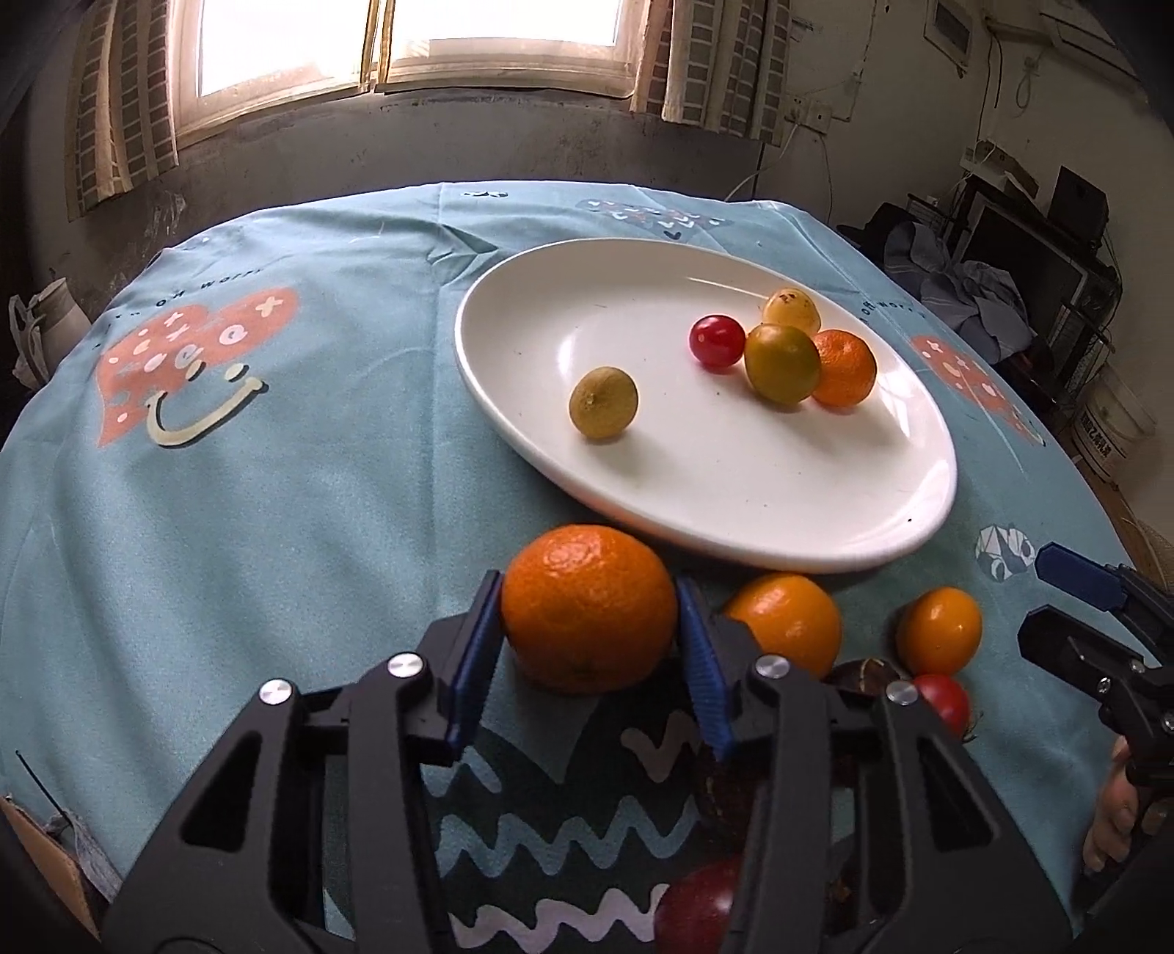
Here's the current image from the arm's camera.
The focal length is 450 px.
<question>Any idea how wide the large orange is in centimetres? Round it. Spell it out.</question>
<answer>four centimetres</answer>
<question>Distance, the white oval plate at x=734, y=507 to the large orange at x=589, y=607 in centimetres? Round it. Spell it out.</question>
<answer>nine centimetres</answer>
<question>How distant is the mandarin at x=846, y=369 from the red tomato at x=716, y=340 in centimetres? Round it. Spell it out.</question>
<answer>seven centimetres</answer>
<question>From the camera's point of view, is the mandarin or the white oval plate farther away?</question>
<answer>the mandarin</answer>
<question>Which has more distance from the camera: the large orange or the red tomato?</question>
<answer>the red tomato</answer>
